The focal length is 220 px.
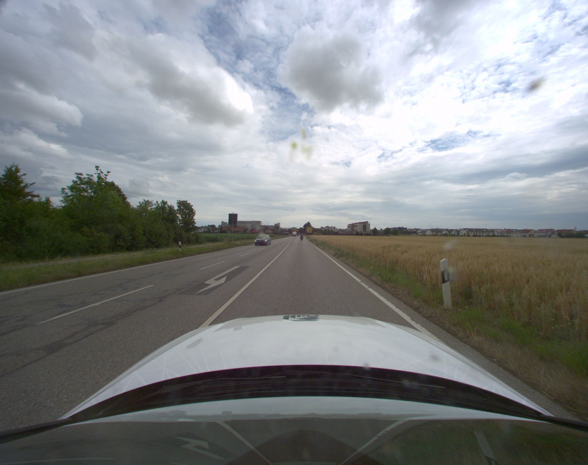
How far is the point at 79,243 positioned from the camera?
15.9m

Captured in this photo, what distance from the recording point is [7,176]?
14254 millimetres

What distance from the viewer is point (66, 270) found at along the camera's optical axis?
8287 mm

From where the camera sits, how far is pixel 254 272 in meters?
9.12

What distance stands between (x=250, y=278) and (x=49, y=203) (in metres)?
21.7

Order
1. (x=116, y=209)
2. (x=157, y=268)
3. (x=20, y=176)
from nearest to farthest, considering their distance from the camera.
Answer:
(x=157, y=268)
(x=20, y=176)
(x=116, y=209)

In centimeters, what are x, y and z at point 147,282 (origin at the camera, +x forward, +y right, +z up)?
(725, -497, -166)

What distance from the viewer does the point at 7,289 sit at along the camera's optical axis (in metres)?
6.37

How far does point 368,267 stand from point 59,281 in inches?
443

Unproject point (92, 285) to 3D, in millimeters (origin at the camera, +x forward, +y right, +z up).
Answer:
(6915, -6468, -1689)

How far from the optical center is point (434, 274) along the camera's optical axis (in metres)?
7.15

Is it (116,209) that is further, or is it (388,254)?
(116,209)

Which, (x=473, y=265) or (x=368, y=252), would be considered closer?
(x=473, y=265)

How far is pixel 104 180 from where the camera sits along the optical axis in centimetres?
1899

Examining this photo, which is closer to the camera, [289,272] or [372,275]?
[372,275]

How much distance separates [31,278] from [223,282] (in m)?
6.13

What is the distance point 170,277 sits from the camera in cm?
796

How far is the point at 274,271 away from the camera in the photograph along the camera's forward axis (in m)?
9.20

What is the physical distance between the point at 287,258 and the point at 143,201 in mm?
30583

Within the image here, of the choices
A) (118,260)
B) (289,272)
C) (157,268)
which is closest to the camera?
(289,272)

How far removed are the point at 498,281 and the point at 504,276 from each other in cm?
21

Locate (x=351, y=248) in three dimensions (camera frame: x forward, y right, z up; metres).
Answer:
(17.76, 4.30, -1.35)

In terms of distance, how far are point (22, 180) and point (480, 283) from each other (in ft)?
83.6
